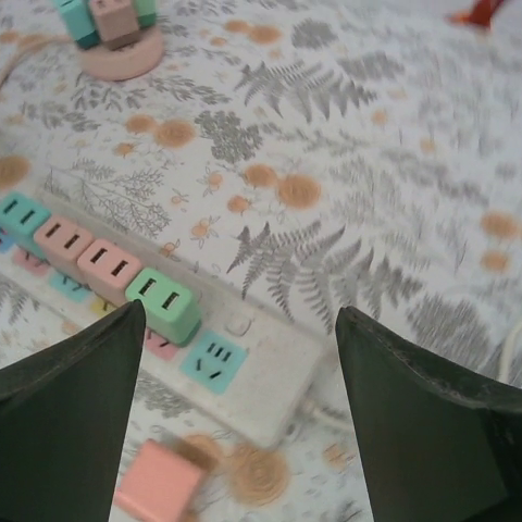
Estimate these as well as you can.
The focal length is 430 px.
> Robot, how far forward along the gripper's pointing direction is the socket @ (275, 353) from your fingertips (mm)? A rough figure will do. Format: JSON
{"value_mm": 56}
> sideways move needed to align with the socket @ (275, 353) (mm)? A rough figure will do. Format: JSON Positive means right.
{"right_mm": 22}
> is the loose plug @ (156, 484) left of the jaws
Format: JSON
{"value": true}
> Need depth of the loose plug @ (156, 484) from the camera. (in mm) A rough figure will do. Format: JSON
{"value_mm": 253}
